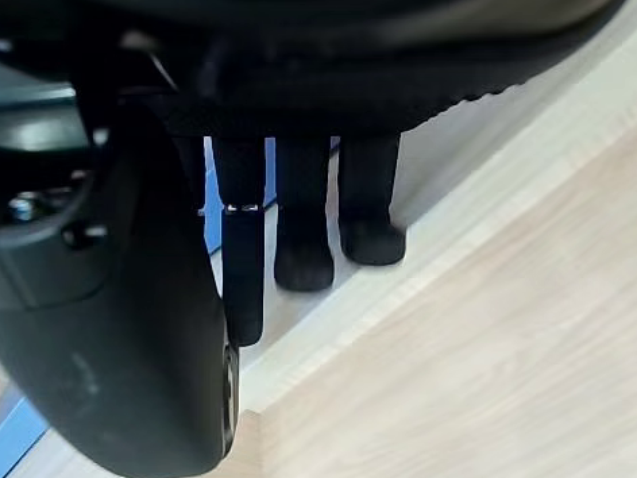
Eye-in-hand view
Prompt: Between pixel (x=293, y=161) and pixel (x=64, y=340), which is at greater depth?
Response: pixel (x=293, y=161)

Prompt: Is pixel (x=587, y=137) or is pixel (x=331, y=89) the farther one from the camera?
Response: pixel (x=587, y=137)

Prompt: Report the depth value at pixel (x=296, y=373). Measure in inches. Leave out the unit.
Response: 5.3

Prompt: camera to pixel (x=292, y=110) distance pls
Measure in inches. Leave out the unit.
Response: 2.6

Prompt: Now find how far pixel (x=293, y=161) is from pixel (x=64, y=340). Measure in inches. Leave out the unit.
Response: 3.3

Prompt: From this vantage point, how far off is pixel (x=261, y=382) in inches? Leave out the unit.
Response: 5.3

